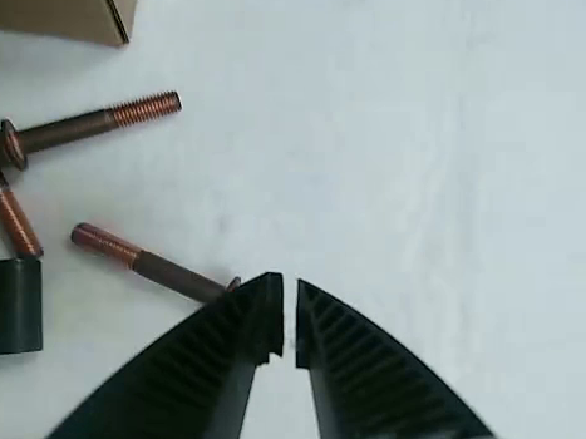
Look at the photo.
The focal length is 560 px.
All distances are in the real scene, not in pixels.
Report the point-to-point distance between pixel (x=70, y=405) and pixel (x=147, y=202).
81 millimetres

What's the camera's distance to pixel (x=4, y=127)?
217 millimetres

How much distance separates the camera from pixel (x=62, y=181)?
226 millimetres

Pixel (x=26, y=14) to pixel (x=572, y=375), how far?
256 millimetres

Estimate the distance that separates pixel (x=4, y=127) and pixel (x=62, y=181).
28 millimetres

